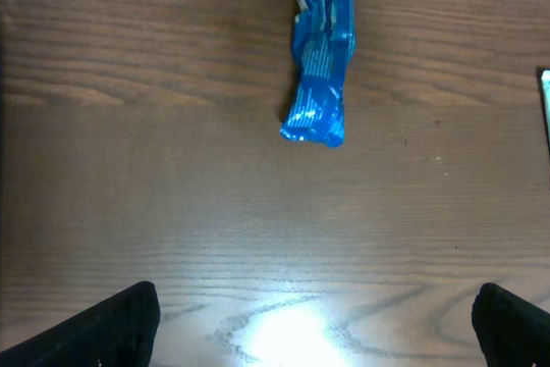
gripper cam: up or down to line up with the blue packet?
Up
How far must I push the gripper forward so the fingertips line up with the blue packet? Use m.
0.239 m
Which way, and how far, should the hand shift sideways to be centered on the blue packet? Use m.
Right: 0.008 m
